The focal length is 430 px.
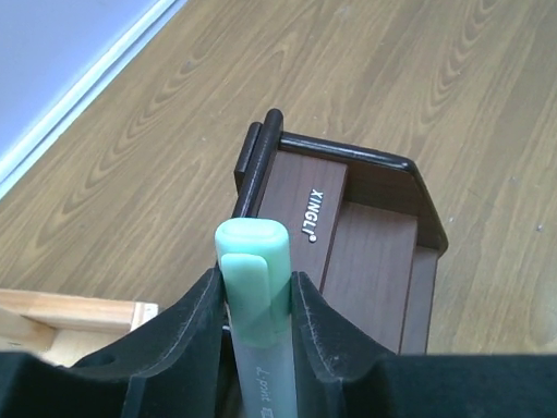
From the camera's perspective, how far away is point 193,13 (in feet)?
1.569

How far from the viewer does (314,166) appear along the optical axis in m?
0.227

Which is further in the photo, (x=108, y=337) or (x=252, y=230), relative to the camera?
(x=108, y=337)

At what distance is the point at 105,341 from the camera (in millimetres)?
312

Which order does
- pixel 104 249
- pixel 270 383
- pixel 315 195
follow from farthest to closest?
pixel 104 249 → pixel 315 195 → pixel 270 383

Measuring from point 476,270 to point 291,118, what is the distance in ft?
0.686

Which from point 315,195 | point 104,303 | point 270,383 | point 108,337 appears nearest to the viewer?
point 270,383

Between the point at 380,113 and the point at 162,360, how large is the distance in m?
0.366

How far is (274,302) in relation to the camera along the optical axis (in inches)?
5.40

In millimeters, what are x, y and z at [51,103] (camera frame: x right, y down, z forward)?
(-228, -106, 429)

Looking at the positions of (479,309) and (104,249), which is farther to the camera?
(104,249)

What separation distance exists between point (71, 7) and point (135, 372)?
1.447ft

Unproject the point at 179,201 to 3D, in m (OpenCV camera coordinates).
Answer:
(-0.086, -0.006, 0.372)

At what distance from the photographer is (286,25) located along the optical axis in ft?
1.511

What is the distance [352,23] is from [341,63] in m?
0.058

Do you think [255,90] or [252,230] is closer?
[252,230]

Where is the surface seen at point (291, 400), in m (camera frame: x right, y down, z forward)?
(0.005, 0.077, 0.168)

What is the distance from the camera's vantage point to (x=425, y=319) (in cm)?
27.1

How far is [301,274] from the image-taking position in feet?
0.449

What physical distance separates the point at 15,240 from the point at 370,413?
402mm

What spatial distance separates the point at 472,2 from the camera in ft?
1.508

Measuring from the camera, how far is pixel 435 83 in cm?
41.4

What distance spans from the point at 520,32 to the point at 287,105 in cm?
25.1
